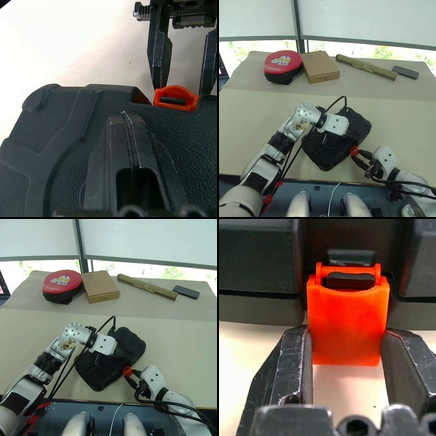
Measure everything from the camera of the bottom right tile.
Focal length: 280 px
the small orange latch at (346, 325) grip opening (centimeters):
2.7
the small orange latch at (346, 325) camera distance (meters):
0.098
